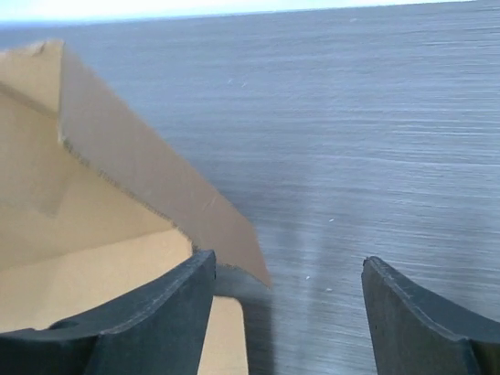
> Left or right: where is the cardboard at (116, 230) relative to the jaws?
Left.
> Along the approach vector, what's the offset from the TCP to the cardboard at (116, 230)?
11.8 cm.
